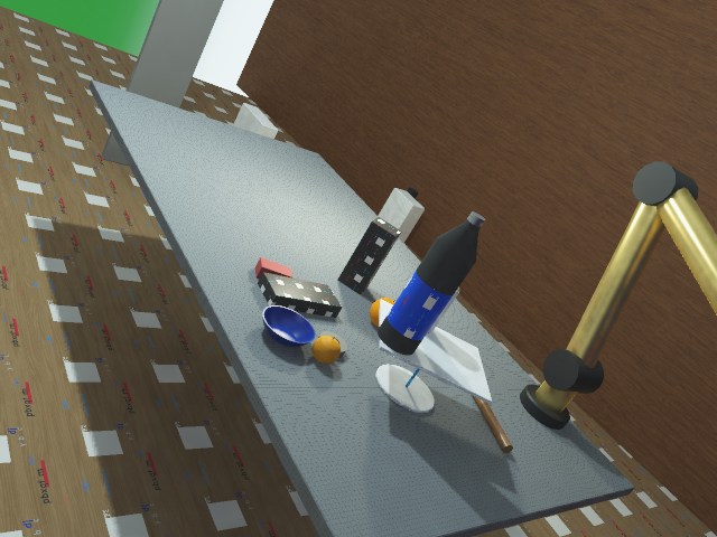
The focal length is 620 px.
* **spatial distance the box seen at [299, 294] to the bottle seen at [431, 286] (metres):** 0.38
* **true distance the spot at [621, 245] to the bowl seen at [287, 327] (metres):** 0.84
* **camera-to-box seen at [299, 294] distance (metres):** 1.44
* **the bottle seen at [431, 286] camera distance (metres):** 1.18
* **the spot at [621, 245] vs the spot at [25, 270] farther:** spot at [25, 270]
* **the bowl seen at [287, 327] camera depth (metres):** 1.34
